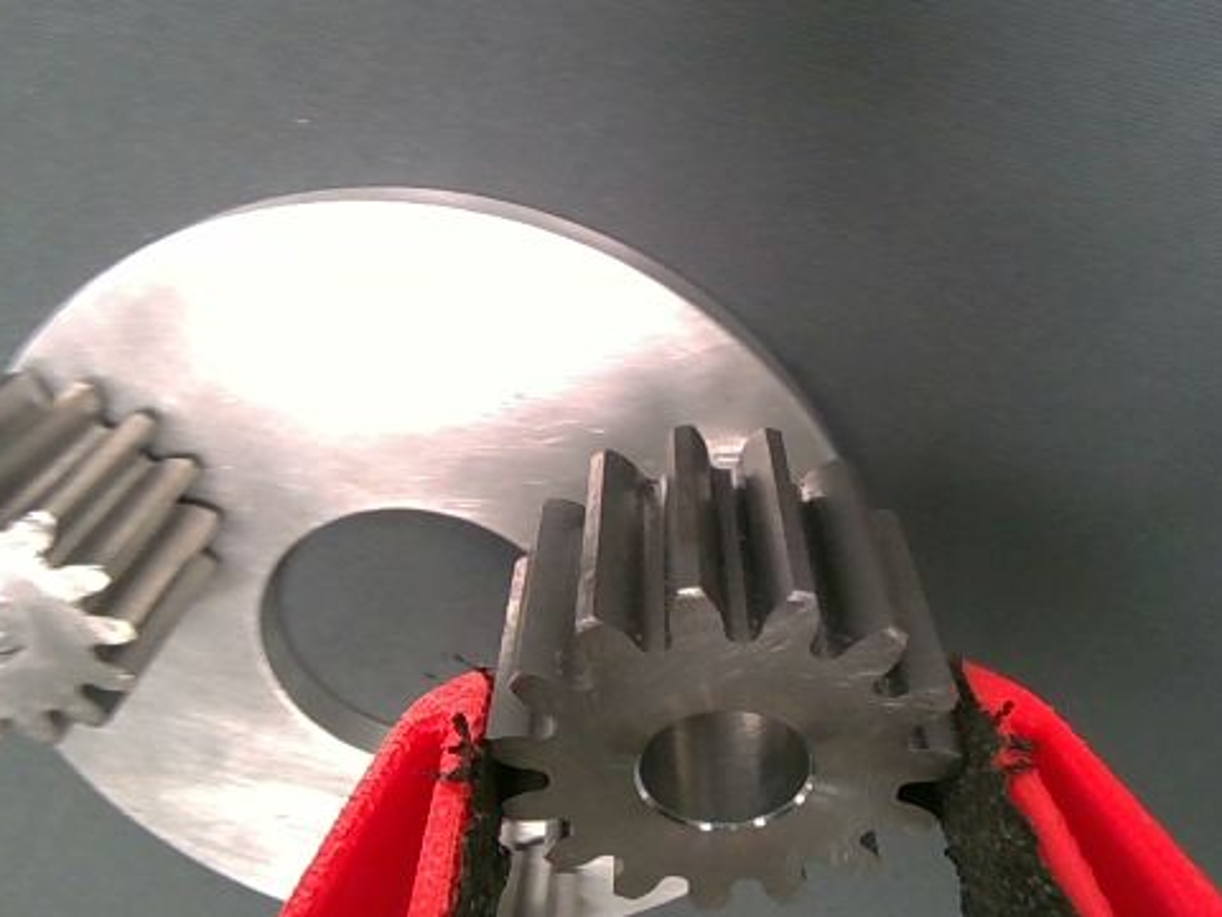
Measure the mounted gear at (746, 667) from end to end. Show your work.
True span: about 3.8 cm
Edge pixels: (502, 667), (950, 667)
Apparent span = 950 - 502 = 448 px
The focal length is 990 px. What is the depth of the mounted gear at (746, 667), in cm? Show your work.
Depth = focal length * true span / apparent span = 990 * 3.8 / 448 = 8.4 cm
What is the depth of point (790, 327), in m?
0.131
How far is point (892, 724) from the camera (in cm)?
8.4
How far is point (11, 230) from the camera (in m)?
0.130
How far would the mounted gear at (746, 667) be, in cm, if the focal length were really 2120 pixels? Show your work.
Depth = focal length * true span / apparent span = 2120 * 3.8 / 448 = 18.0 cm
